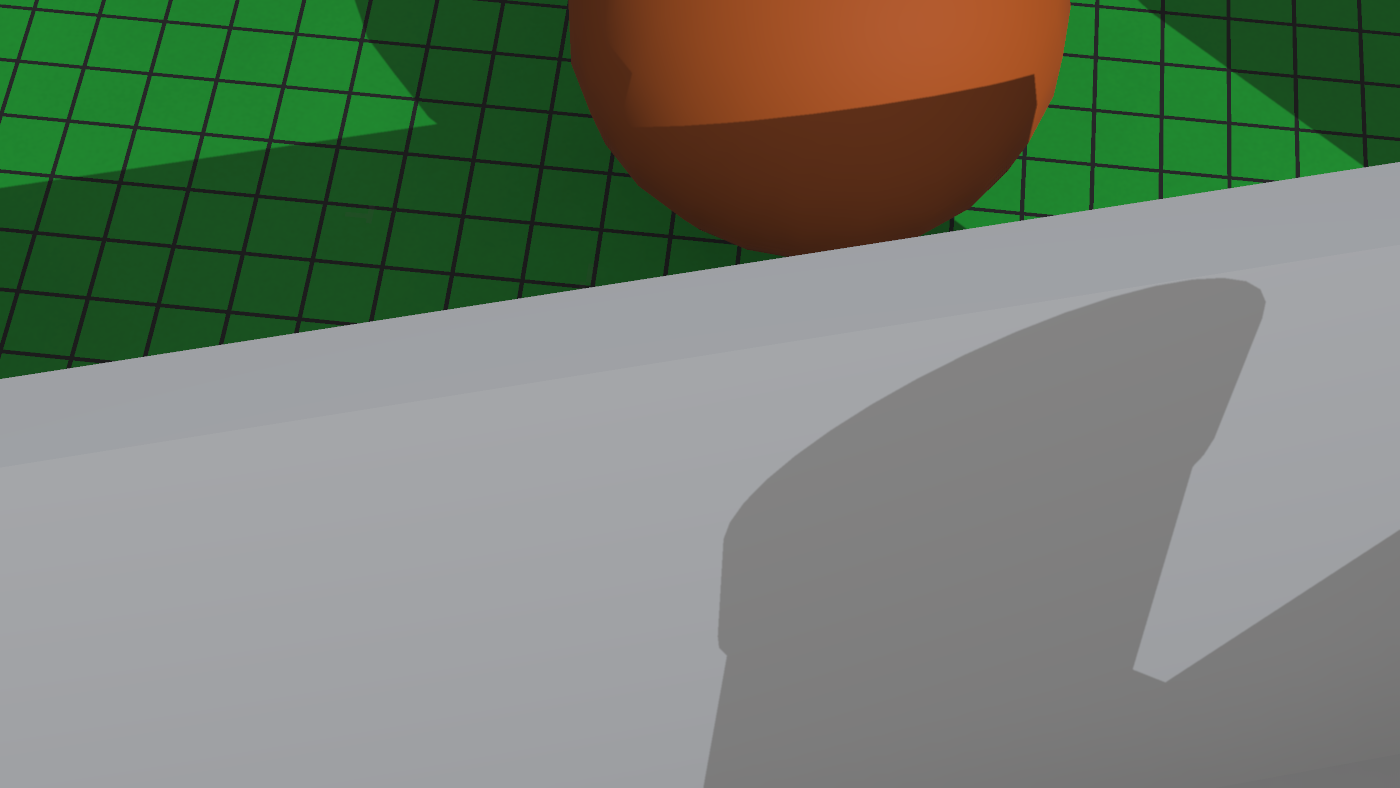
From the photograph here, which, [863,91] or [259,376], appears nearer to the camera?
[259,376]

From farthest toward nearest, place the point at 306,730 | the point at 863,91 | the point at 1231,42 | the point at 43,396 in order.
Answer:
1. the point at 1231,42
2. the point at 863,91
3. the point at 306,730
4. the point at 43,396

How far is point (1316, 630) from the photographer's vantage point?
25.7cm

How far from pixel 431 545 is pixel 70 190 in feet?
0.509

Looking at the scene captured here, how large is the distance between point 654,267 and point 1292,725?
106 millimetres

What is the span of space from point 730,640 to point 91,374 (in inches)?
2.81

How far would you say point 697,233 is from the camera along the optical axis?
0.337 meters

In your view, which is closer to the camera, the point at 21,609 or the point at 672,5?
the point at 21,609

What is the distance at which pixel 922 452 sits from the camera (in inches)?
8.11

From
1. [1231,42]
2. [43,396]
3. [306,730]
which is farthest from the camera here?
[1231,42]

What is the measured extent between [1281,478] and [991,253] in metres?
0.048

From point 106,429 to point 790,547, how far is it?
63 millimetres

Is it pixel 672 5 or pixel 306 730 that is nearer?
pixel 306 730

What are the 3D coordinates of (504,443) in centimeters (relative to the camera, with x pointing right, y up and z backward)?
(-1.5, -0.4, -19.1)

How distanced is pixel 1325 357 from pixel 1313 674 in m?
0.072

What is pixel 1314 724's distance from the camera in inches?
11.09

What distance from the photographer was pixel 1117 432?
21.0cm

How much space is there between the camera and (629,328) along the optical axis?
0.613 feet

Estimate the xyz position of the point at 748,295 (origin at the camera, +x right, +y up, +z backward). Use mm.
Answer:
(4, 8, -189)

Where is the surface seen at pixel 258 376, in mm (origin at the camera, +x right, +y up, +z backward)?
(-33, 1, -184)

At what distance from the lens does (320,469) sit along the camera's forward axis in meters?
0.189

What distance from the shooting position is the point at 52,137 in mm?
343

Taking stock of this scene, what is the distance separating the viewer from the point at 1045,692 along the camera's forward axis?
0.257 meters
